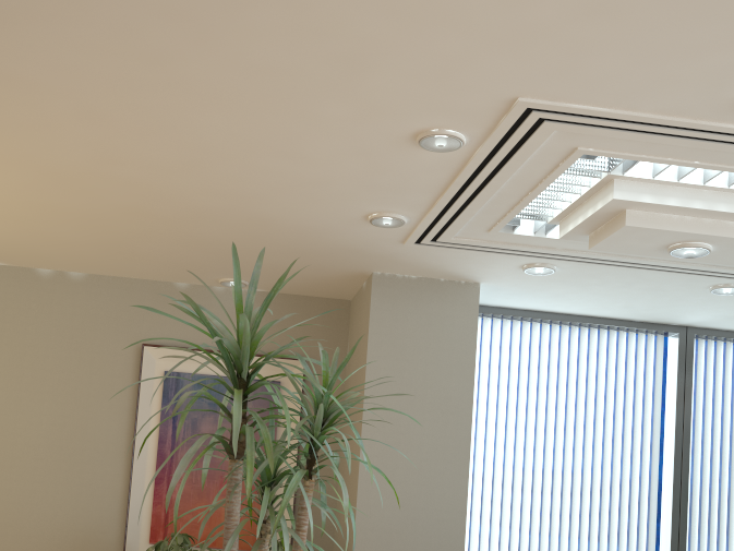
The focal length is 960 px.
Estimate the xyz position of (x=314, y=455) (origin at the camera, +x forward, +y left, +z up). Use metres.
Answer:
(2.84, 0.16, -0.54)

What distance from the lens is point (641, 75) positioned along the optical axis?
395cm

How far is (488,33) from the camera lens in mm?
3693

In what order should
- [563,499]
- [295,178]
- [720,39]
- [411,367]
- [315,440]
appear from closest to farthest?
[315,440], [720,39], [295,178], [411,367], [563,499]

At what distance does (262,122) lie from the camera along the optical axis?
15.0ft

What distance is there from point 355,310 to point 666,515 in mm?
3010

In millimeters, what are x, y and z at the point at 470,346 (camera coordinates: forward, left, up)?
(6977, -743, -512)

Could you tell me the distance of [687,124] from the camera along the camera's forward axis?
4318 mm

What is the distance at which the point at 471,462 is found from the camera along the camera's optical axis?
7.56 metres

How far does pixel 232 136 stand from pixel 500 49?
148 cm

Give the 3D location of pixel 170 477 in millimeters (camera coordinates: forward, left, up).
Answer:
(7226, 1515, -1543)

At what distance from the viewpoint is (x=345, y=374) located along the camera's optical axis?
7711mm

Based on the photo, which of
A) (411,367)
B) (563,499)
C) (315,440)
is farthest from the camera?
(563,499)

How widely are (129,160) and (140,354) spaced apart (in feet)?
8.78

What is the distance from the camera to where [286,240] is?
635 centimetres

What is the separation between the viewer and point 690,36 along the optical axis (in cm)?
365

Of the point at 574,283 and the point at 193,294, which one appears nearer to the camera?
the point at 574,283

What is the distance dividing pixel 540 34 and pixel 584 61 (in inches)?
10.6

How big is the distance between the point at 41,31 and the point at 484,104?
5.94 ft

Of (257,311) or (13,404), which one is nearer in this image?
(257,311)

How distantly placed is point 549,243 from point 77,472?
388cm

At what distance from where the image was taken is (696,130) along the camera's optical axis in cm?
438

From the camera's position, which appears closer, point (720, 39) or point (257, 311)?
point (257, 311)
